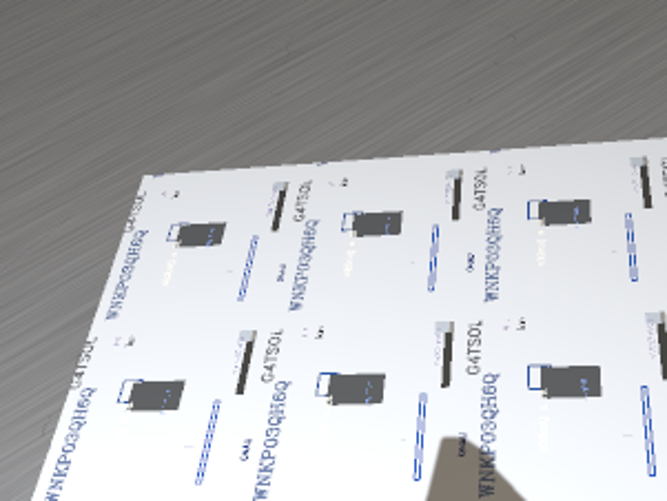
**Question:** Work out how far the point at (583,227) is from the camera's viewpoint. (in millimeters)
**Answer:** Around 276 mm.

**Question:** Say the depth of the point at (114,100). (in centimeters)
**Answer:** Around 39.9 cm.

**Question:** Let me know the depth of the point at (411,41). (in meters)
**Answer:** Around 0.370 m.

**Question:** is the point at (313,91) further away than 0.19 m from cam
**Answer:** Yes.

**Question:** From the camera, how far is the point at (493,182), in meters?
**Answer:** Around 0.302 m.

